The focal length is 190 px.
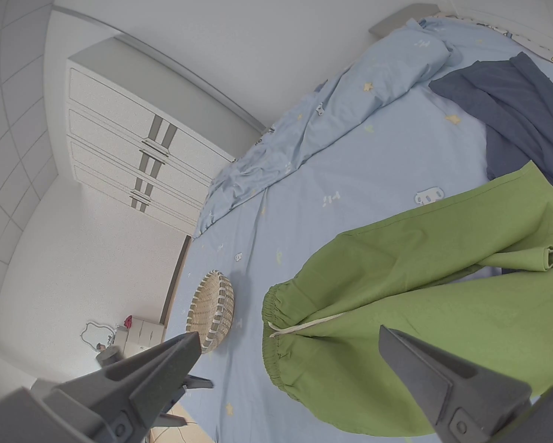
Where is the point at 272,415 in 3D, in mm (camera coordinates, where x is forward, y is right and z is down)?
(275, -12, 387)

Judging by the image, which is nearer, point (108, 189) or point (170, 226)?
point (108, 189)

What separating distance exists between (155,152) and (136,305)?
2.590 meters

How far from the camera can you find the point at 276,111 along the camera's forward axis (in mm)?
1557

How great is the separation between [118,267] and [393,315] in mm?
3432

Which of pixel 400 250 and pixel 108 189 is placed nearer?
pixel 400 250

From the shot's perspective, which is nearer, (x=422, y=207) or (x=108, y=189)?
(x=422, y=207)

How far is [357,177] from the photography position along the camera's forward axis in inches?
16.76

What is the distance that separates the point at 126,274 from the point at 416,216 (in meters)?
3.483

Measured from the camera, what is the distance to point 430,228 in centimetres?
24.6

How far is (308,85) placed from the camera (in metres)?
1.326

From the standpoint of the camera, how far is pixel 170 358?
0.196 feet

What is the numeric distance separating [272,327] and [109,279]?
3.256 metres

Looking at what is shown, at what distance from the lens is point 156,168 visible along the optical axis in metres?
1.510

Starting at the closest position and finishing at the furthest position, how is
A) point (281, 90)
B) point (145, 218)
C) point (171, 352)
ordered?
point (171, 352), point (281, 90), point (145, 218)

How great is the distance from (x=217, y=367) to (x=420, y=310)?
0.577 m

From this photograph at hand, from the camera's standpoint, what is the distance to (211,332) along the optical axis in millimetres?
441

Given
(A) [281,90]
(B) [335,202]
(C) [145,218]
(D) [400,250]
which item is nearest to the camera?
(D) [400,250]

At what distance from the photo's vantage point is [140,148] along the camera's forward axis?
1334mm

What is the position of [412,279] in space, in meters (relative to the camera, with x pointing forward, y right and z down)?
(0.196, 0.166, 0.067)

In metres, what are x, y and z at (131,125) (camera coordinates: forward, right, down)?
(1.155, -1.067, -0.724)

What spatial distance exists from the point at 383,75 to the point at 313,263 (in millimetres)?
555

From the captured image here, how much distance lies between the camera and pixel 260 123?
165.1cm
